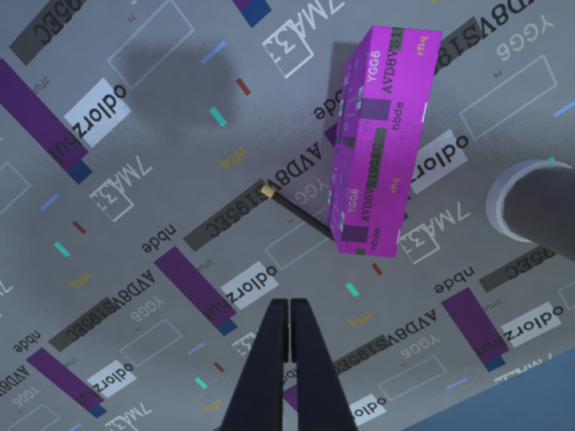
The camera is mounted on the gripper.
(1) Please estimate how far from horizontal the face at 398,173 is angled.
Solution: 0 deg.
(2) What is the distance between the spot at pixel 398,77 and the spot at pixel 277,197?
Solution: 16.8 cm.
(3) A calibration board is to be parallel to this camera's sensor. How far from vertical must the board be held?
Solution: 73 deg.
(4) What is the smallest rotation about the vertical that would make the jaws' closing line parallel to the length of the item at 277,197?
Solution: 36 deg.
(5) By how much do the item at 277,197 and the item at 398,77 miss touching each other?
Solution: 0.8 cm.
